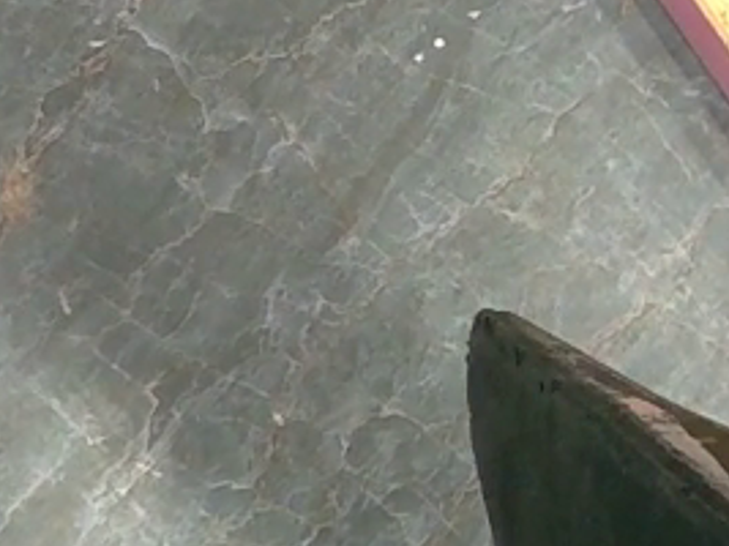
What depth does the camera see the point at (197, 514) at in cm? 36 cm
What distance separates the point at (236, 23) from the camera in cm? 35 cm
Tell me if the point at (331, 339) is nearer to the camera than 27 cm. no
